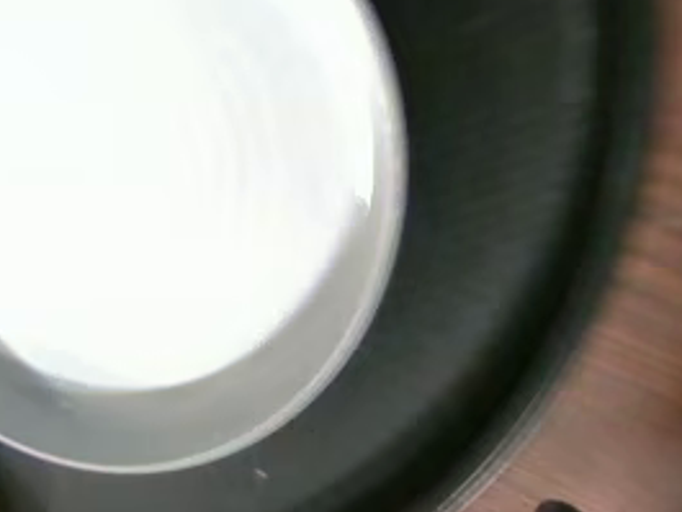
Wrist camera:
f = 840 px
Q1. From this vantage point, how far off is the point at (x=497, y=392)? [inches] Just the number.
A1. 9.4

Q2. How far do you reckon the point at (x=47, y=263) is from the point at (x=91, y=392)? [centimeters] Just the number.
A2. 4.5

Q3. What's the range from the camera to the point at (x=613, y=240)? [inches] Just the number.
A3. 8.8

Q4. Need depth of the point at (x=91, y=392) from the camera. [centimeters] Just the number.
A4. 26.9

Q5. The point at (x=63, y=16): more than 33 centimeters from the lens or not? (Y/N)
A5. N.

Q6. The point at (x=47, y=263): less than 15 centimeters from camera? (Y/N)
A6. N.

